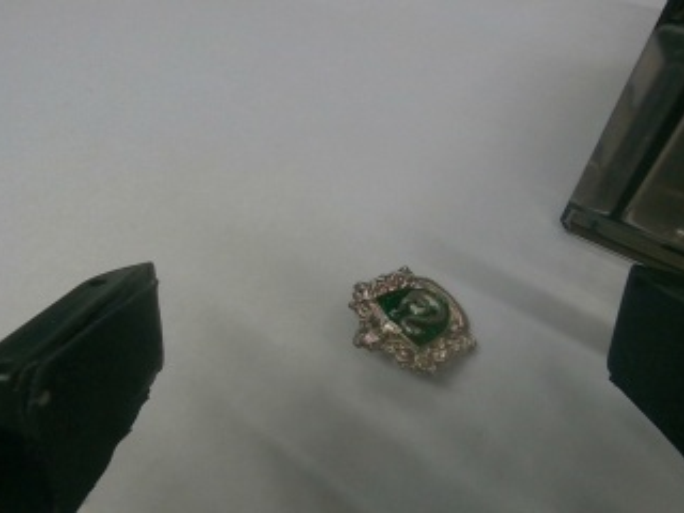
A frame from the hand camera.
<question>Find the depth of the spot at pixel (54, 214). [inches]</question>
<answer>The camera is 7.0 in from the spot at pixel (54, 214).</answer>
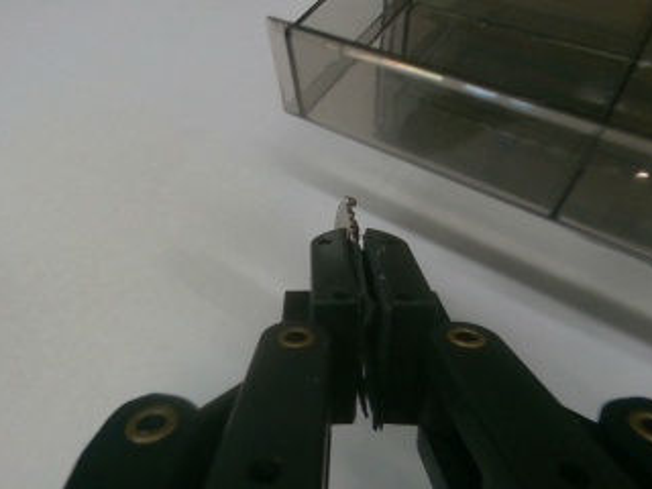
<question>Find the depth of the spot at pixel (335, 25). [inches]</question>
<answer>The camera is 4.9 in from the spot at pixel (335, 25).</answer>
